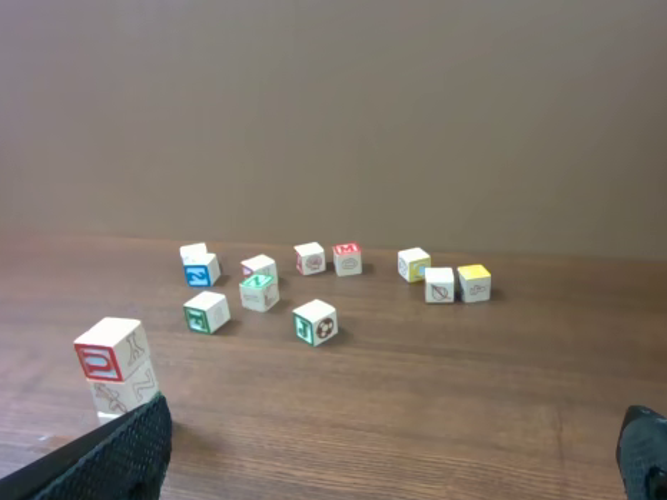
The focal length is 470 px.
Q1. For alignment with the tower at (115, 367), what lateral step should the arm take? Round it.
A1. Left by 0.18 m.

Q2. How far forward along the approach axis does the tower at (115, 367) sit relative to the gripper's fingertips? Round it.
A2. 0.17 m.

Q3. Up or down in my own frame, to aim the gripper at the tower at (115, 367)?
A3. Down.

